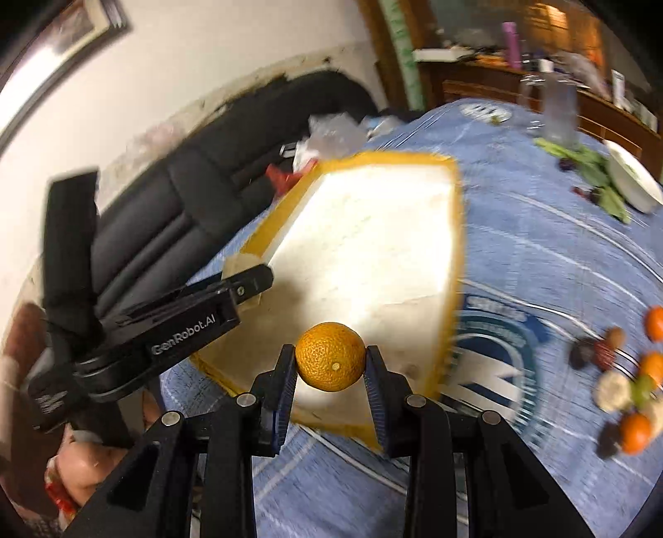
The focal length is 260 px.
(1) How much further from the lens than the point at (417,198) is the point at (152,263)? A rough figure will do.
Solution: 506 mm
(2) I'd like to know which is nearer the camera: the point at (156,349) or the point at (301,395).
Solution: the point at (156,349)
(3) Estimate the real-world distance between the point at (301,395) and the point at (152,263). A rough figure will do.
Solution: 879 mm
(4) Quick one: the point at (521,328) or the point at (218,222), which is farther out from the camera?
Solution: the point at (218,222)
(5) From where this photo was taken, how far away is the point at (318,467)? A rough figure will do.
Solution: 141 mm
